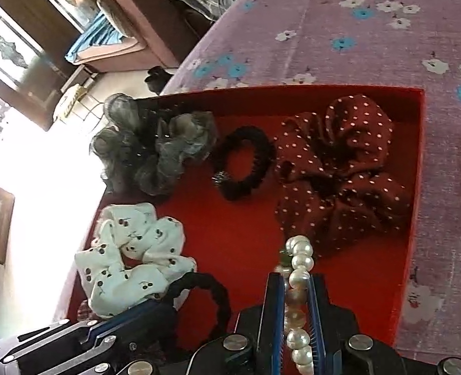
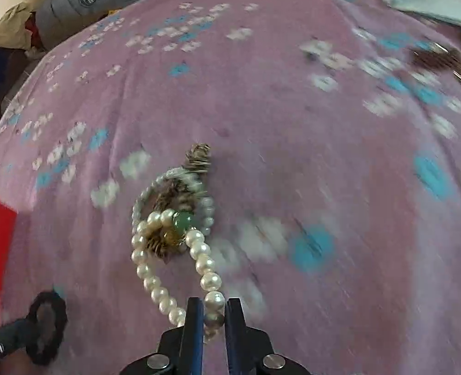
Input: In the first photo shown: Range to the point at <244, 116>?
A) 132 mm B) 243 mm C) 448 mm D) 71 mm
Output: B) 243 mm
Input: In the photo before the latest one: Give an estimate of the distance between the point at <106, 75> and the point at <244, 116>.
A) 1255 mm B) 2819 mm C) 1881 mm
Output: B) 2819 mm
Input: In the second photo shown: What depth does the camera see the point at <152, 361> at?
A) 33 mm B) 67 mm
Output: B) 67 mm
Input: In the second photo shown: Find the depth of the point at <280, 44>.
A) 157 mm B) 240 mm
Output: B) 240 mm
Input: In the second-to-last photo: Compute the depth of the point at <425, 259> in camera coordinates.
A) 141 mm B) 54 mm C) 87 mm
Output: A) 141 mm
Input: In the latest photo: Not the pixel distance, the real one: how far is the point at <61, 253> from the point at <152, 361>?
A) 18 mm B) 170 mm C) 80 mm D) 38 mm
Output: B) 170 mm
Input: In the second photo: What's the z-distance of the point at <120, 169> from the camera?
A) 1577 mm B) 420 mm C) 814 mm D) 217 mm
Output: D) 217 mm
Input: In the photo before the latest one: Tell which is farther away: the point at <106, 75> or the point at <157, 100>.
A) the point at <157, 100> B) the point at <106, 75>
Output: B) the point at <106, 75>
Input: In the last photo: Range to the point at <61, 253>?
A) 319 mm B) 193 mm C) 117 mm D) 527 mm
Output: B) 193 mm
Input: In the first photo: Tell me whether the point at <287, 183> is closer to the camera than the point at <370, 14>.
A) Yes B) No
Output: A) Yes
